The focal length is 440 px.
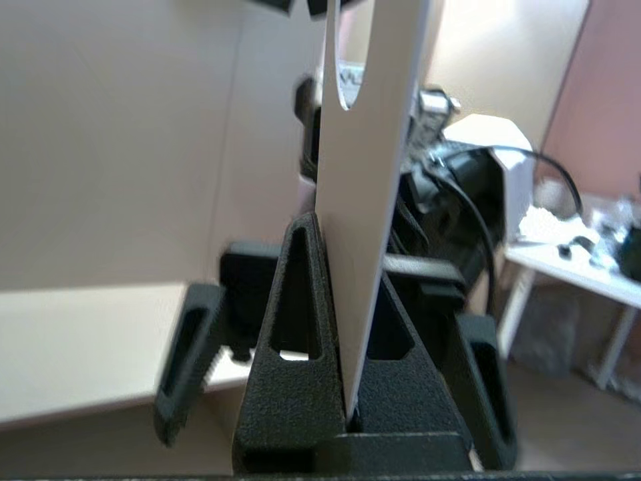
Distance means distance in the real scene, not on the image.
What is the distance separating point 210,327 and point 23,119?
0.897m

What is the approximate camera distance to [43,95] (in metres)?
0.833

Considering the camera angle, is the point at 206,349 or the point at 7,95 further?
the point at 7,95

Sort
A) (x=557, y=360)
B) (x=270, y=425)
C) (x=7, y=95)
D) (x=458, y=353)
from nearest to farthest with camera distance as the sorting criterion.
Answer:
1. (x=270, y=425)
2. (x=458, y=353)
3. (x=7, y=95)
4. (x=557, y=360)

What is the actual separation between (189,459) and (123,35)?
0.959 meters

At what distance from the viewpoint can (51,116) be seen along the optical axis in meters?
0.853

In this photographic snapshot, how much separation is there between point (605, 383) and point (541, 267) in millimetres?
994

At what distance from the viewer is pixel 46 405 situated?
66.1 centimetres

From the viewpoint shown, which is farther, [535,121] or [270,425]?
[535,121]

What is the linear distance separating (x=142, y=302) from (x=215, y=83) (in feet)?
1.827

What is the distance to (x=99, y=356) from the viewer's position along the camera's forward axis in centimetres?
80.5

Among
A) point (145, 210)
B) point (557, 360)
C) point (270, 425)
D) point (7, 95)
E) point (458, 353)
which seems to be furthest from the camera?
point (557, 360)

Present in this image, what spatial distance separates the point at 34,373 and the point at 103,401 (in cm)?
14.2

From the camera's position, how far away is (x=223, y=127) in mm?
1081

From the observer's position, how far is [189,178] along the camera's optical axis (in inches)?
42.35

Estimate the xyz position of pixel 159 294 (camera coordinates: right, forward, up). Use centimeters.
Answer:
(-41.3, 108.8, -13.8)

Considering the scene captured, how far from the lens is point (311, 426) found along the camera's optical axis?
0.232 feet

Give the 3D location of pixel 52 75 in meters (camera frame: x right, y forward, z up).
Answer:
(-0.536, 0.830, 0.329)

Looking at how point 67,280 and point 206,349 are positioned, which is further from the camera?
point 67,280

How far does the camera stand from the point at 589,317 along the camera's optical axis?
1860mm

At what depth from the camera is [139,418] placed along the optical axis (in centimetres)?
106.8

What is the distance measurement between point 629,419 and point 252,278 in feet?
6.578

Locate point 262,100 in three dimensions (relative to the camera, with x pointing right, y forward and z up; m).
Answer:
(-0.152, 1.123, 0.360)
